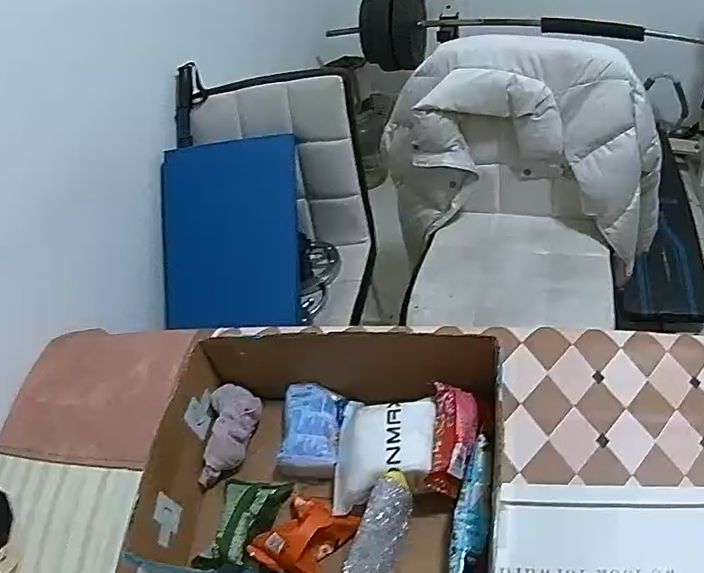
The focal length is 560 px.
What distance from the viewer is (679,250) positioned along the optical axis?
143.6 centimetres

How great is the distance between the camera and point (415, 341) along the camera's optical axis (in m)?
0.521

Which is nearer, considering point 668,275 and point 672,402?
point 672,402

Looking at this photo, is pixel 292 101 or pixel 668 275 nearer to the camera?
pixel 292 101

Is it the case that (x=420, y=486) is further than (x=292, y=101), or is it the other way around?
(x=292, y=101)

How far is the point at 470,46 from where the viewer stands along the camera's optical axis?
3.457 ft

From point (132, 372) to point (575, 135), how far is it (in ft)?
3.001

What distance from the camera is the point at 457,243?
3.926ft

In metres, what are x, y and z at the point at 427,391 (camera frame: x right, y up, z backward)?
(0.078, -0.108, -0.564)

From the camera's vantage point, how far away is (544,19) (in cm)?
155.5

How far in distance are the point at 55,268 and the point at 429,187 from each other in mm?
784

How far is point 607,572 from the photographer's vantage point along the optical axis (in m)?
0.410

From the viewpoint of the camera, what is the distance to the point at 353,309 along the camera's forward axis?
1.119m

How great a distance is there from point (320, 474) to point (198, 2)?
1.123 m

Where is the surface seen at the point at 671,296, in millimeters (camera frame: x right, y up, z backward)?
(865, 2, -1350)

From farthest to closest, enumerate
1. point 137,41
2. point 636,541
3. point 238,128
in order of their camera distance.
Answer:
1. point 238,128
2. point 137,41
3. point 636,541

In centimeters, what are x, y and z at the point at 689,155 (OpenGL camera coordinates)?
(125.2, 57.6, -184.2)

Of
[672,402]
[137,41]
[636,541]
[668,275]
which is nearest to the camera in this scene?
[636,541]

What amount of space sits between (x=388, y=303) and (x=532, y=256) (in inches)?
16.88

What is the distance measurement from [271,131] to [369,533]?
91.6cm

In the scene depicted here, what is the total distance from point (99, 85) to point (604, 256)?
1063 millimetres

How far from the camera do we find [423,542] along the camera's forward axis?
1.532ft

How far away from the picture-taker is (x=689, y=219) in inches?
59.03
